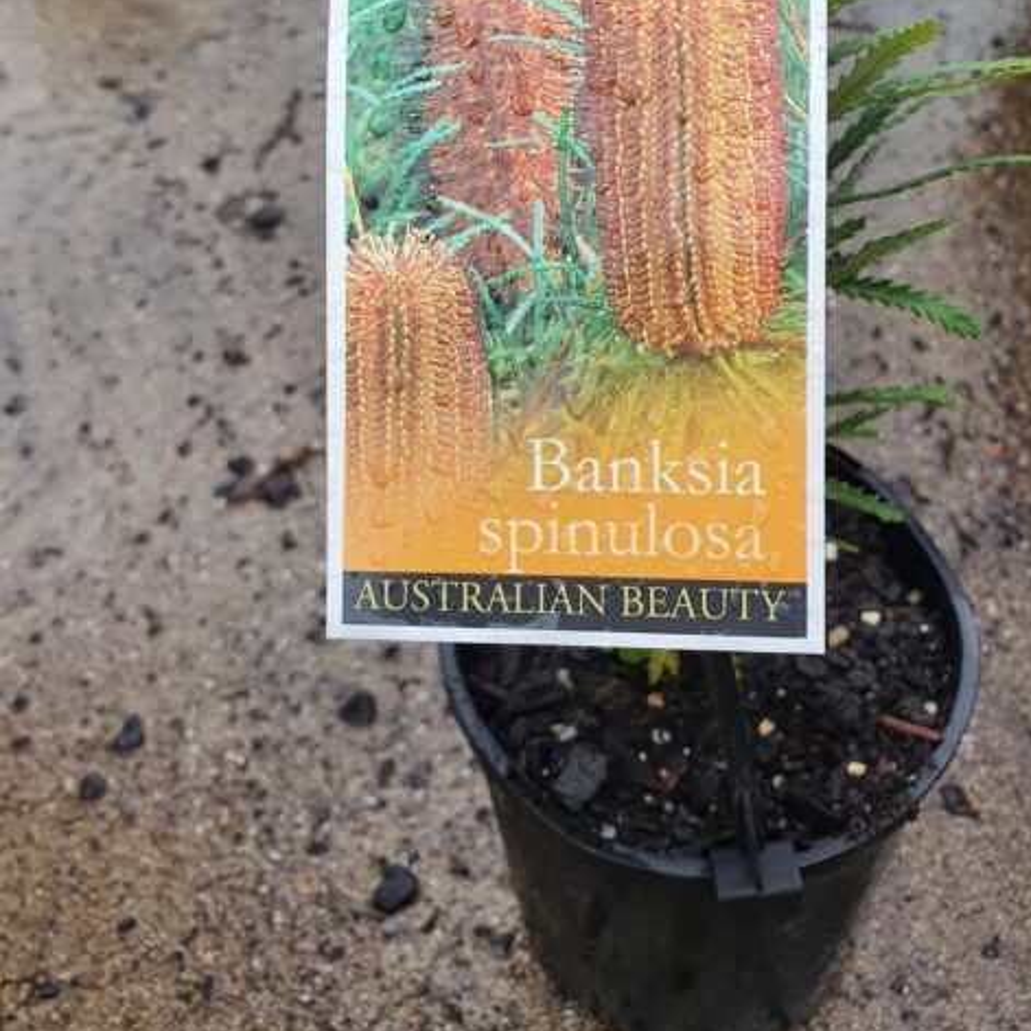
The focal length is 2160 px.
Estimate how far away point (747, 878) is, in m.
0.463
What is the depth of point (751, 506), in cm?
40.2
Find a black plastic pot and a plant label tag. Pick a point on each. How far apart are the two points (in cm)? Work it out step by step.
Black plastic pot: at (694, 909), depth ≈ 47.9 cm
Plant label tag: at (578, 261), depth ≈ 39.9 cm
Offset across the image ≈ 14.3 cm
Depth offset = 47.9 − 39.9 = 8.0 cm
Distance = √(offset across the image² + depth offset²) = √(14.3² + 8.0²) = 16.4 cm
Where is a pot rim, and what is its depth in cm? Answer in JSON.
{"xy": [817, 846], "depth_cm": 47.0}
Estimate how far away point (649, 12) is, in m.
0.392
